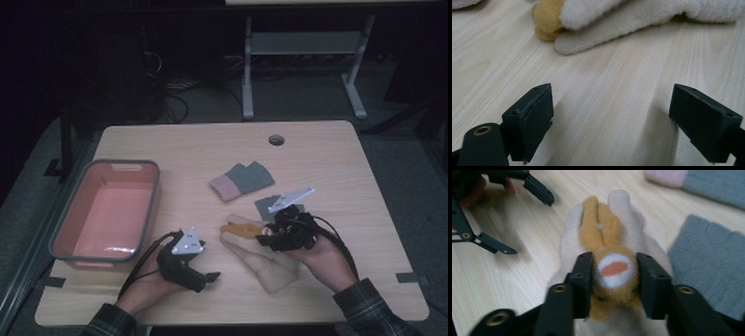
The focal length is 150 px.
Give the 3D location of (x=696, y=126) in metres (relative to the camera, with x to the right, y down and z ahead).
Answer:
(0.047, 0.021, 0.071)

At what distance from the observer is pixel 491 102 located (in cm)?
10.7

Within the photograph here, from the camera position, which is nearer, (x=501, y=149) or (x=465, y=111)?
(x=501, y=149)

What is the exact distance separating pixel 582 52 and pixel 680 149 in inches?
3.96

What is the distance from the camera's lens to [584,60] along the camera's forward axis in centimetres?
12.5

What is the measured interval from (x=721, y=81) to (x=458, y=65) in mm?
211

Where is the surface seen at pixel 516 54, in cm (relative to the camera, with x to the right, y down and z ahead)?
(-7.1, -2.5, 12.7)

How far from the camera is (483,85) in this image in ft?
0.371

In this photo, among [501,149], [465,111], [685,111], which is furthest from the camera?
[465,111]

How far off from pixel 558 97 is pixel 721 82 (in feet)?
0.411

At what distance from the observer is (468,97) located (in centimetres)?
10.9

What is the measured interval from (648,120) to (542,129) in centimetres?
6.8

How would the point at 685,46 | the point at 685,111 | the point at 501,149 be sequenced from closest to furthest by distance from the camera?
the point at 501,149 < the point at 685,111 < the point at 685,46

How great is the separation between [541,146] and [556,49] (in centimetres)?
7.7

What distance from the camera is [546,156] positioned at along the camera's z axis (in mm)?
91

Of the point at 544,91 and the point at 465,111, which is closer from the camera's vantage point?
the point at 544,91

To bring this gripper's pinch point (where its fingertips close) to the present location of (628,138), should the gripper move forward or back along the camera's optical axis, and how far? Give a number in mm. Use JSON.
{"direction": "back", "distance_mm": 18}

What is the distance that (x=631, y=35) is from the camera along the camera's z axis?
0.139 m

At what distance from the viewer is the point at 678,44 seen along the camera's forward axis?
0.134 m

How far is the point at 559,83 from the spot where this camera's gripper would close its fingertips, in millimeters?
40

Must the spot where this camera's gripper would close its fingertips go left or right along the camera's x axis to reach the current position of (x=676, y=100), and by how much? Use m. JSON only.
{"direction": "right", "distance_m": 0.034}

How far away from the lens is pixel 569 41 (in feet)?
0.407

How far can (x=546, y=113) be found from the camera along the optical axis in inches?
3.13

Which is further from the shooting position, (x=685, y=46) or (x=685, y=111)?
(x=685, y=46)

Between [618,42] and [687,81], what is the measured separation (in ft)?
0.213

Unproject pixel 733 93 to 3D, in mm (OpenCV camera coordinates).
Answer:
(101, 7, 112)

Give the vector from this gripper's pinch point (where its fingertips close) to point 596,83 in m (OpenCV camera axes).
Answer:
(-0.011, -0.007, 0.001)
